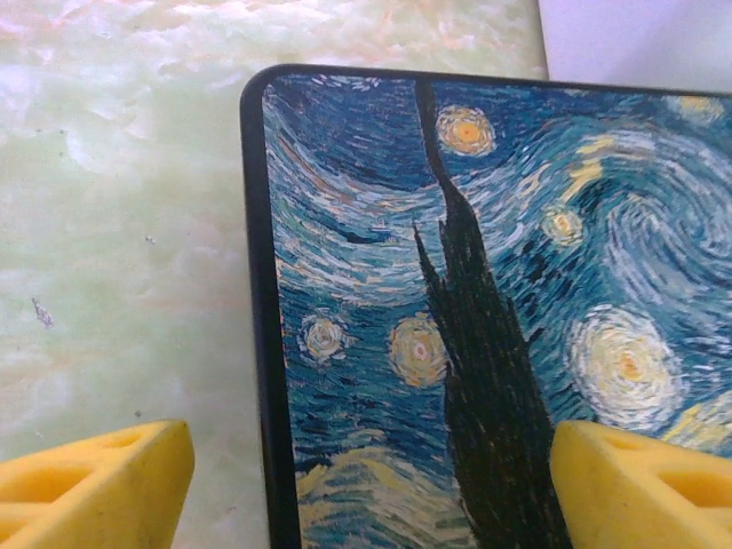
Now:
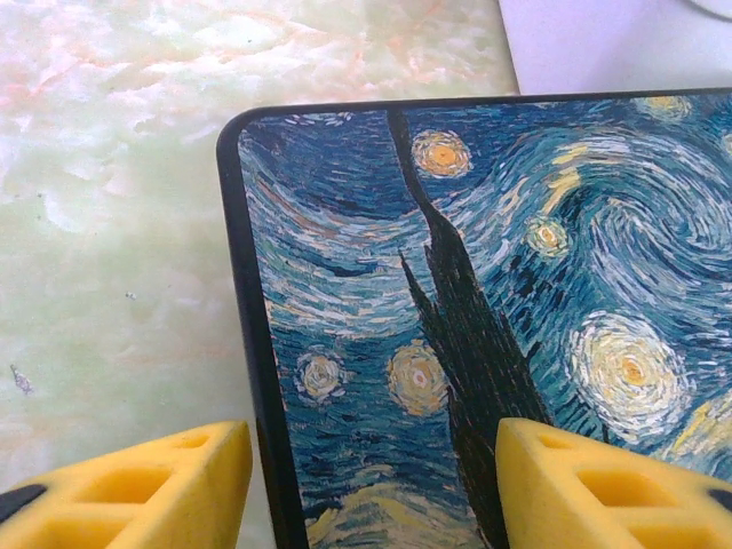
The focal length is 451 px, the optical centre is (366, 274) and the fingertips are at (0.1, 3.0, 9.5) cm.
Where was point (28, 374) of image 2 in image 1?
[48, 308]
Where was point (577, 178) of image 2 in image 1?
[599, 170]
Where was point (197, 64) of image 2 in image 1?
[224, 9]
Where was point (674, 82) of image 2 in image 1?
[709, 82]
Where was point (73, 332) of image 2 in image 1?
[93, 271]
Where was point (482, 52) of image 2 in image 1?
[512, 22]
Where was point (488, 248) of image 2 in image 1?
[503, 230]
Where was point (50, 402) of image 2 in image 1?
[70, 336]
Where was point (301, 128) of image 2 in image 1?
[327, 89]
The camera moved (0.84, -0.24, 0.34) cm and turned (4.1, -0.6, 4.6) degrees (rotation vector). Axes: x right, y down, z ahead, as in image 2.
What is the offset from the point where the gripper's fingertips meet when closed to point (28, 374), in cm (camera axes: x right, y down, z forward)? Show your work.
Same point in image 1: (48, 308)
Lens distortion: small
With the camera's turn undone = (48, 308) rotated by (-4.1, 0.6, -4.6) degrees = (57, 366)
Parallax in x = 57 - 28 = 29 px
Pixels from centre = 57 - 366 = -309 px
Depth = (focal length * move right - pixels from centre * move ahead) / parallax = (451 * 0.84 - (-309) * 0.34) / 29 = (378.84 - (-105.06)) / 29 = 483.9 / 29 = 16.7 cm
Right of the camera ~ -12.7 cm
Down from the camera ~ 3.8 cm
Offset = (right, down, depth) - fingertips = (-12.7, 3.8, 16.7) - (0.1, 3.0, 9.5) = (-12.8, 0.8, 7.2) cm
Would closing now pinch that exact spot? no
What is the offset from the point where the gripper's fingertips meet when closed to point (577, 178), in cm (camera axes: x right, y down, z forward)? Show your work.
Same point in image 1: (599, 170)
Lens distortion: too large to triangulate
Estimated depth ~ 12.4 cm
Right of the camera = (x - centre x) * depth / focal length = (577 - 366) * 12.4 / 451 = 5.8 cm
Down from the camera = (y - centre y) * depth / focal length = (178 - 274) * 12.4 / 451 = -2.6 cm
Offset = (right, down, depth) - fingertips = (5.8, -2.6, 12.4) - (0.1, 3.0, 9.5) = (5.7, -5.6, 2.9) cm
Would closing now pinch that exact spot? no
